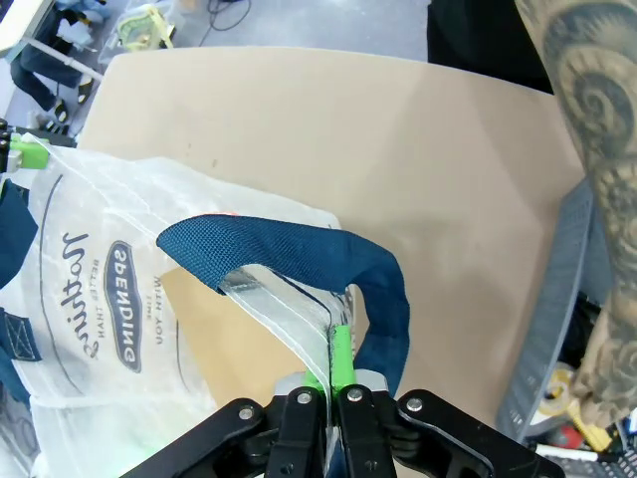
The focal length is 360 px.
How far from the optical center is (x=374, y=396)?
0.102 meters

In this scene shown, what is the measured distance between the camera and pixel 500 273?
31.8 cm

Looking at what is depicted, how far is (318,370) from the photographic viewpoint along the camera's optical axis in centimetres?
11.5

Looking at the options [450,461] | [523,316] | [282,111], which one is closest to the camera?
[450,461]

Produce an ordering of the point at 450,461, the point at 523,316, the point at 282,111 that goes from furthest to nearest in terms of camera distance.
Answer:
the point at 282,111 > the point at 523,316 > the point at 450,461

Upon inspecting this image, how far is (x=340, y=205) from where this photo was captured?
0.384 meters

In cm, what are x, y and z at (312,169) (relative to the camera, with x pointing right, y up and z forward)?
(-1.3, 8.5, 39.8)

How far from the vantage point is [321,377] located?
0.371ft

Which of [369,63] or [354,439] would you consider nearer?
[354,439]

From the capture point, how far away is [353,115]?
39.2 cm

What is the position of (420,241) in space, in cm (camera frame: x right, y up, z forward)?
(9.6, 0.5, 35.0)

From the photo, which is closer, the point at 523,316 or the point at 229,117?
the point at 523,316

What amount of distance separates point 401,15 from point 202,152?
1.290 metres

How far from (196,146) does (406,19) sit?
126.8 cm

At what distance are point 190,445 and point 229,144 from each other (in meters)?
0.413

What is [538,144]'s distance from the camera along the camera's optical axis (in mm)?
313

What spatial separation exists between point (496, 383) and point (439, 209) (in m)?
0.181

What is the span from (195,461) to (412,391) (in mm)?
63

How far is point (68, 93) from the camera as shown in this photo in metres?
1.931

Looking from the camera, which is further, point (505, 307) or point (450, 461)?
point (505, 307)

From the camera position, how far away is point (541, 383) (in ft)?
0.642

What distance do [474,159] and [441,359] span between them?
20.2 cm

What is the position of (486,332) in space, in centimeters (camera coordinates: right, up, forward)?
(15.6, -8.2, 31.6)
